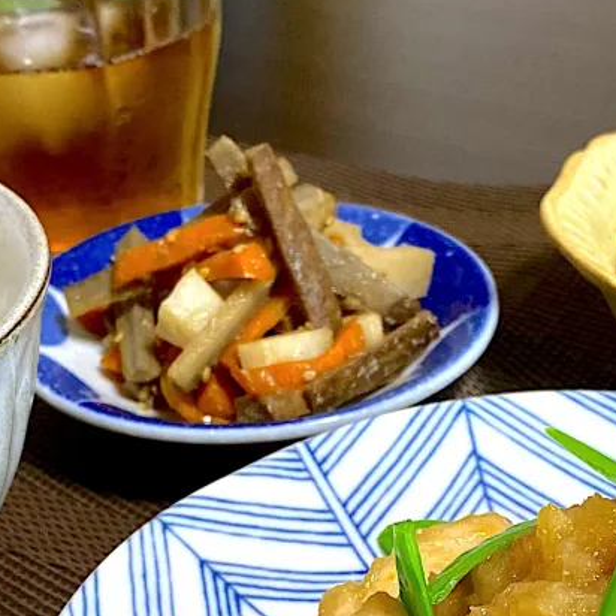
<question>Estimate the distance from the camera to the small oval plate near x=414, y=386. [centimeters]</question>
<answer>44.0 centimetres from the camera.</answer>
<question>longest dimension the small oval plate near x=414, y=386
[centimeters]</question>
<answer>Roughly 10.9 centimetres at its longest.</answer>
